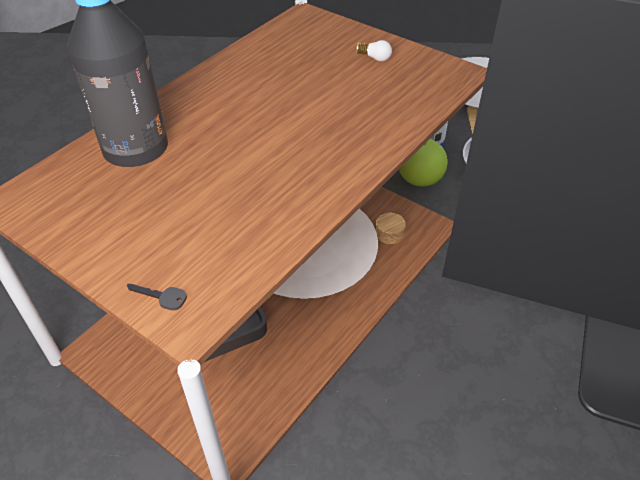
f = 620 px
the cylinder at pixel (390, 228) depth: 0.889 m
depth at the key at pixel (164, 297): 0.506 m
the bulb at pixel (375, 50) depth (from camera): 0.737 m
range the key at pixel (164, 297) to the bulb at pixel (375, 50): 0.404 m
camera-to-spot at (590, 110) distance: 0.550 m
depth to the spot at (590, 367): 0.758 m
